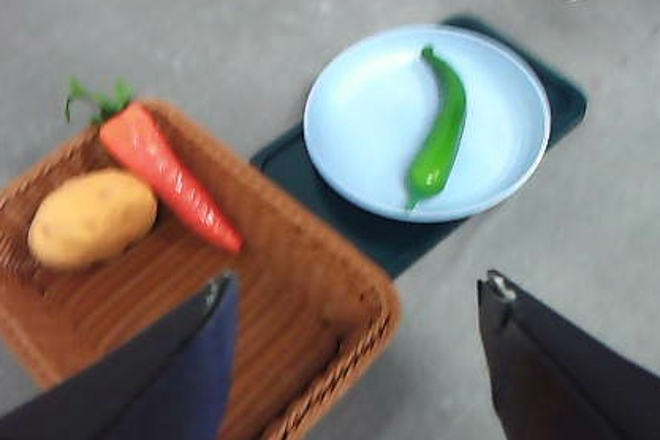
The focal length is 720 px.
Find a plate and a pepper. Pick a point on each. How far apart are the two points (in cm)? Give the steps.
Plate: pixel (374, 98), depth ≈ 64.0 cm
Pepper: pixel (431, 166), depth ≈ 57.2 cm
Difference across the image ≈ 7.4 cm
Depth difference = 64.0 - 57.2 = 6.8 cm
Straight-line distance = √(difference across the image² + depth difference²) = √(7.4² + 6.8²) = 10.0 cm
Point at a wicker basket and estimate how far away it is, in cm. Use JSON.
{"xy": [304, 372], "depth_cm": 9.2}
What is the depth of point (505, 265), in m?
0.537
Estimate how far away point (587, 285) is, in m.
0.523
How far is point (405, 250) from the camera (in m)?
0.548
